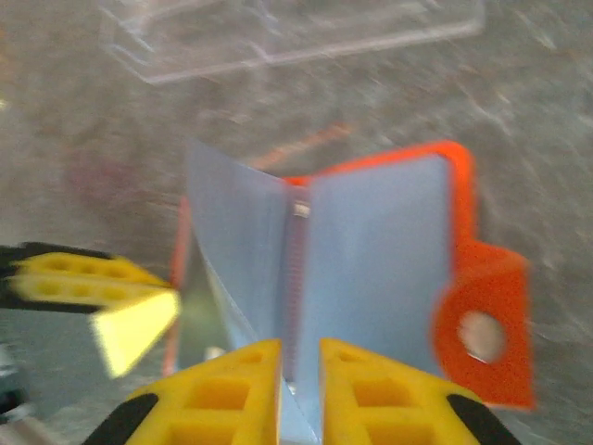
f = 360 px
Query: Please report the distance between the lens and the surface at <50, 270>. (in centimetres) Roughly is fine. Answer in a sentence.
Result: The camera is separated from the surface at <50, 270> by 16 cm.
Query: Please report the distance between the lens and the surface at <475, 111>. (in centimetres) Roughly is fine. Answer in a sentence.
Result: Relative to the camera, the surface at <475, 111> sits at a depth of 13 cm.
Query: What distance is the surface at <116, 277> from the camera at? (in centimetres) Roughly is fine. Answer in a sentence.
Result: From the viewpoint of this photo, the surface at <116, 277> is 18 cm away.
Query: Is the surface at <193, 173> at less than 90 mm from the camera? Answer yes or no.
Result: no
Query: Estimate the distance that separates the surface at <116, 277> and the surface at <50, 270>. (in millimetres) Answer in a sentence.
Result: A straight line from the surface at <116, 277> to the surface at <50, 270> would be 28 mm long.
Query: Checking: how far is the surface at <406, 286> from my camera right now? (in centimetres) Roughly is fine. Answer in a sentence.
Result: In this image, the depth of the surface at <406, 286> is roughly 13 cm.
